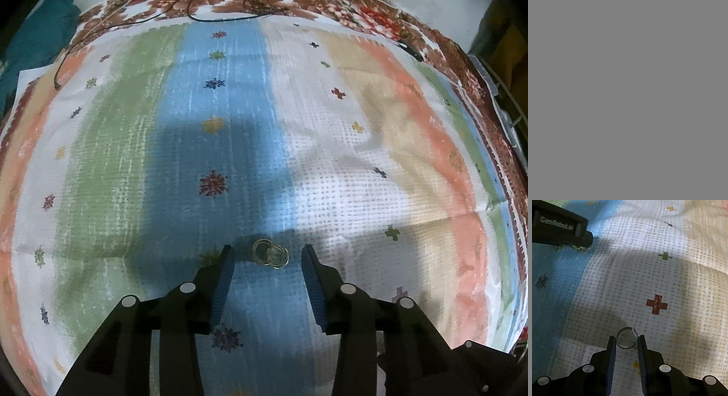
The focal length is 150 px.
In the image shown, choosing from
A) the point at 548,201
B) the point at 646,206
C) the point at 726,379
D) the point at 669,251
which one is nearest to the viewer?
the point at 726,379

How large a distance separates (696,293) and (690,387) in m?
0.102

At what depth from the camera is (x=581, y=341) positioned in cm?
13.0

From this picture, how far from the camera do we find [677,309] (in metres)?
0.137

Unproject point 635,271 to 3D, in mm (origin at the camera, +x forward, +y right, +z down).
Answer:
(154, 6, -27)

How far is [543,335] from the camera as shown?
0.136 m

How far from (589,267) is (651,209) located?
139 millimetres

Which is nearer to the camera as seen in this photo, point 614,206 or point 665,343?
point 665,343

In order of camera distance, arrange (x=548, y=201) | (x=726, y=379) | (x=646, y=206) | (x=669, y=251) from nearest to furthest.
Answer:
(x=726, y=379) < (x=669, y=251) < (x=646, y=206) < (x=548, y=201)

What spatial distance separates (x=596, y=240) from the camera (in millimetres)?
176

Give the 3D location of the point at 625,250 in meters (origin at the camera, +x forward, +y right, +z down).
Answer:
(0.166, -0.005, -0.056)

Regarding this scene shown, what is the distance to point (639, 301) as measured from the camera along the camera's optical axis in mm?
142

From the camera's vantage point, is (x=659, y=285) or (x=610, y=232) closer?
(x=659, y=285)

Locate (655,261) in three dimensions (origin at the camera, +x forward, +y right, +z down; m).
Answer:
(0.158, 0.028, -0.041)

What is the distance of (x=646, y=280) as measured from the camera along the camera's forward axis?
0.493 feet

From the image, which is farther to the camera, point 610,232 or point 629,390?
point 610,232

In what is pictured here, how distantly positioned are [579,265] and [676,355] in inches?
5.59

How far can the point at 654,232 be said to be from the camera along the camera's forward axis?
0.174 meters

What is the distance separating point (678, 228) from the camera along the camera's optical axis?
176mm

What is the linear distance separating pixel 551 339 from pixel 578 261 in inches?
3.70

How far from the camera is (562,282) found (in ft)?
0.518

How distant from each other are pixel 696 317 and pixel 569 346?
127 millimetres

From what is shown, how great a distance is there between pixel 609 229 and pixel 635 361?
0.530 ft
